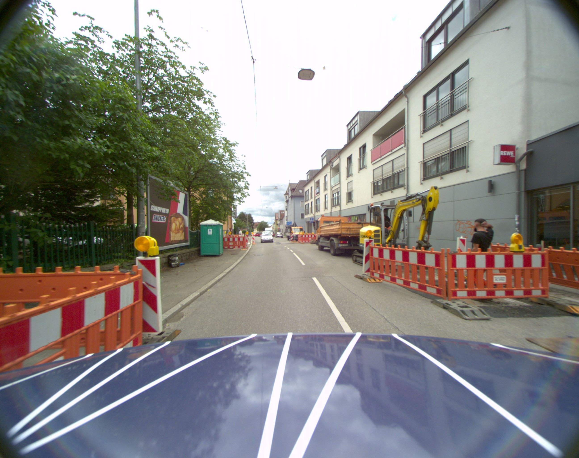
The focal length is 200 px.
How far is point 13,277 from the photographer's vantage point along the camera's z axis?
3.49m

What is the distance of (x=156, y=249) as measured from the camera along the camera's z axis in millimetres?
7698

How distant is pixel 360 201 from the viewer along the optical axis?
19479 mm

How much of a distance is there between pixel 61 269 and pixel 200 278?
3.29 m

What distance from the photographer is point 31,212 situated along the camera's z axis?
4.87 m

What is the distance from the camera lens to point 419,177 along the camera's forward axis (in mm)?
12184

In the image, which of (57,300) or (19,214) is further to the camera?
(19,214)

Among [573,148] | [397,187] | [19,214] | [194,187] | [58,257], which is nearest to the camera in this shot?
[19,214]

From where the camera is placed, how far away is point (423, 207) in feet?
18.6

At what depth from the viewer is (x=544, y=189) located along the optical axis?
6.66 metres

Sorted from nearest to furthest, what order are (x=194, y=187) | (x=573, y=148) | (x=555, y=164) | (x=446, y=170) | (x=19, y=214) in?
(x=19, y=214) < (x=573, y=148) < (x=555, y=164) < (x=446, y=170) < (x=194, y=187)

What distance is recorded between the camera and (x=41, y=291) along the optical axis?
91.8 inches

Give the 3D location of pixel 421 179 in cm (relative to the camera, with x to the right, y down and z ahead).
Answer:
(774, -305, 1203)

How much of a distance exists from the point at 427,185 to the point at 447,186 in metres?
1.31

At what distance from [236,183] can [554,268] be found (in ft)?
45.5

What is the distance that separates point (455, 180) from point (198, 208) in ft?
49.2

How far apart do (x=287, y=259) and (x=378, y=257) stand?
617 centimetres

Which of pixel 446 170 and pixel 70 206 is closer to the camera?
pixel 70 206

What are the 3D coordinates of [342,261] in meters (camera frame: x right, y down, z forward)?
(2.62, 1.54, 10.30)

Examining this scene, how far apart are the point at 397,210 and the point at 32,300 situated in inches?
326

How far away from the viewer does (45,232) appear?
4.32 metres

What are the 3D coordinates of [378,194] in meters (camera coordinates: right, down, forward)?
(7.16, -3.03, 16.49)

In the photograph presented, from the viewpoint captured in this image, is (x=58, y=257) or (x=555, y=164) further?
(x=555, y=164)
